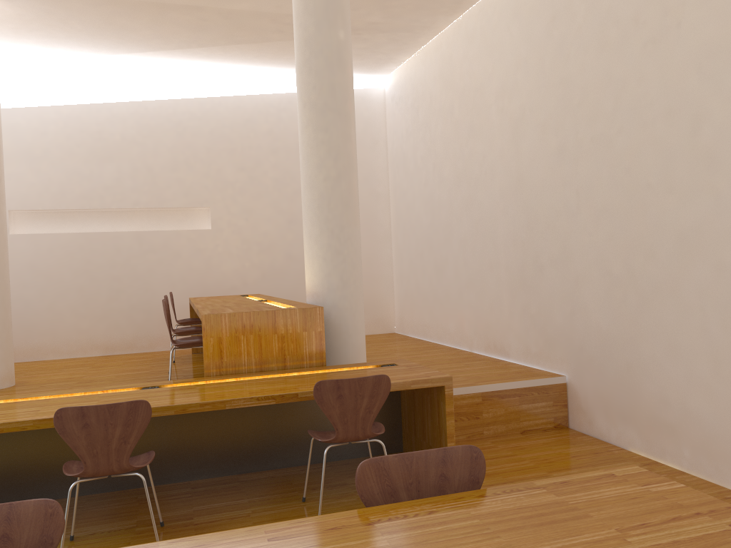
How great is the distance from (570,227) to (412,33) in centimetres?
299

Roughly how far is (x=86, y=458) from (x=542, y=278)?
3388 millimetres

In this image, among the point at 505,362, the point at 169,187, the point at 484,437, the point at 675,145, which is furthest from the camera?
the point at 169,187

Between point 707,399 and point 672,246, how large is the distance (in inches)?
33.4

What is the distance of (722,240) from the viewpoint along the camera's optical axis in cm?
323

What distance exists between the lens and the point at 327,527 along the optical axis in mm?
1514

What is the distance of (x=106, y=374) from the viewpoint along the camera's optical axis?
5679 millimetres

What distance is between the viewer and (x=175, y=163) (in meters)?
7.31

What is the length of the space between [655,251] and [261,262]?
16.0 ft

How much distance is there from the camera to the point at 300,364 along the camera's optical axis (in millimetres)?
4020

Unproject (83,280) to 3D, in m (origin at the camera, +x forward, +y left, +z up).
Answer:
(7.01, 3.13, -0.07)

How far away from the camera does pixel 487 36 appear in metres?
5.46

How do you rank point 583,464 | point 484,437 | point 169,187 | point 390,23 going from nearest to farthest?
point 583,464 < point 484,437 < point 390,23 < point 169,187

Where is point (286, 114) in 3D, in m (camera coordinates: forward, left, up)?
(7.68, 0.96, 1.94)

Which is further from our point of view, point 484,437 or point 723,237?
point 484,437

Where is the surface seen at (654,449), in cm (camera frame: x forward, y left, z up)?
(376, -172, -104)

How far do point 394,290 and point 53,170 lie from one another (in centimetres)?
418

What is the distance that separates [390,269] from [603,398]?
4163 millimetres

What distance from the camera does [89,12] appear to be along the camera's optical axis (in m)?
5.65

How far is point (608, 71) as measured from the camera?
13.1 feet

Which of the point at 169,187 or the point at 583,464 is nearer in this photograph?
the point at 583,464

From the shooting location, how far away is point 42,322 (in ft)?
22.6

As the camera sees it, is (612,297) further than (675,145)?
Yes
